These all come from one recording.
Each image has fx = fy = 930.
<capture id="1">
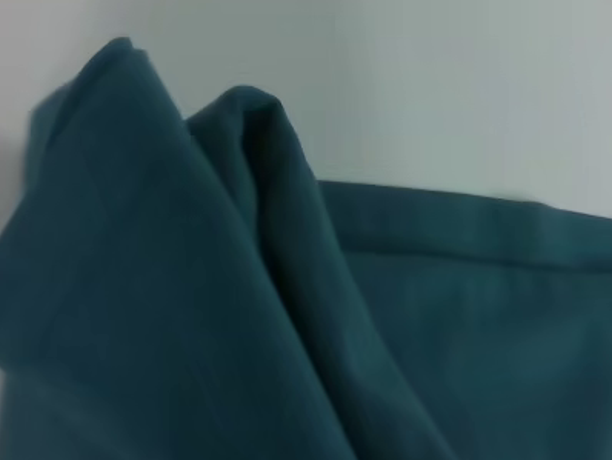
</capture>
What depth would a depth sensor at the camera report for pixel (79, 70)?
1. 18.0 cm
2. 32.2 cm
2. 32.2 cm
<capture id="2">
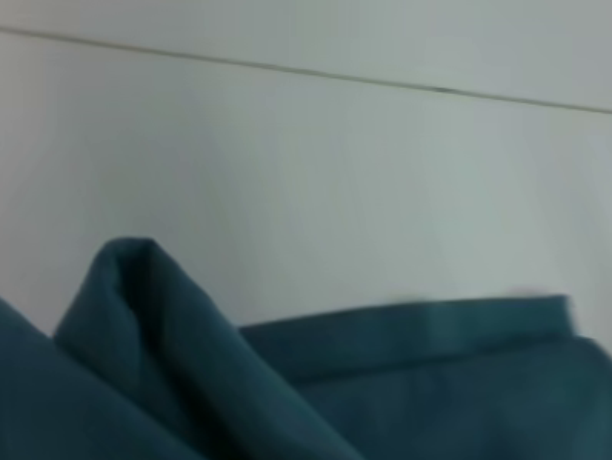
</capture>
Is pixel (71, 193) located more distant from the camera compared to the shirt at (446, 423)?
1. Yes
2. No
2. No
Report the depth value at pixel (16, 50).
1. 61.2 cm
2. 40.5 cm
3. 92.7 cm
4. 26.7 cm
2. 40.5 cm
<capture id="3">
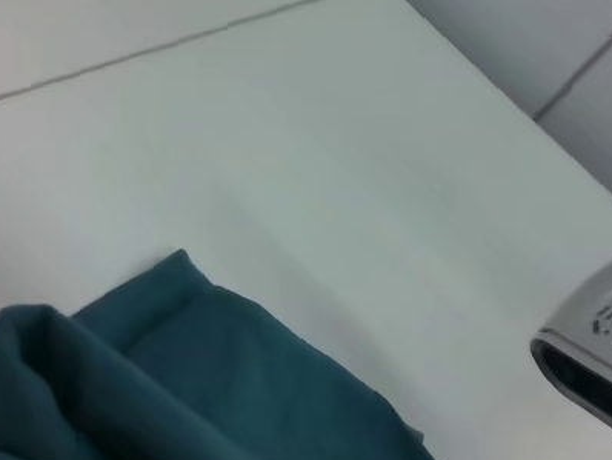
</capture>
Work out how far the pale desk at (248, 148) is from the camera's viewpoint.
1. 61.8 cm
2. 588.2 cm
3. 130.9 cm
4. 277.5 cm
1. 61.8 cm
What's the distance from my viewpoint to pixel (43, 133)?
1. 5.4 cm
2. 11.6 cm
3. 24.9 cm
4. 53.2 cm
4. 53.2 cm
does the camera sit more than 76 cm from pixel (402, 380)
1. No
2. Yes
1. No
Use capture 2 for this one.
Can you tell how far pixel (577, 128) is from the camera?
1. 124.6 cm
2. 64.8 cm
2. 64.8 cm
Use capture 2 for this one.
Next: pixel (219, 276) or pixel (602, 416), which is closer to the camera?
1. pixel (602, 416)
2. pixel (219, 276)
2. pixel (219, 276)
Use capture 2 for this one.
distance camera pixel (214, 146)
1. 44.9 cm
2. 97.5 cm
1. 44.9 cm
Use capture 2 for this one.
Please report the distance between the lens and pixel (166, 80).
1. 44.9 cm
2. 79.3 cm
1. 44.9 cm
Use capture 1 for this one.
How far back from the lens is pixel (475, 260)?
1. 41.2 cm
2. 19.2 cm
1. 41.2 cm
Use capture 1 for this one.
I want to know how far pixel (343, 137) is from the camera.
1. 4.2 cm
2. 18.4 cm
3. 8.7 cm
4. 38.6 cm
4. 38.6 cm
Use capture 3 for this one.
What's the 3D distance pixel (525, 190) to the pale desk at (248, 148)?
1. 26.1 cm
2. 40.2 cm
1. 26.1 cm
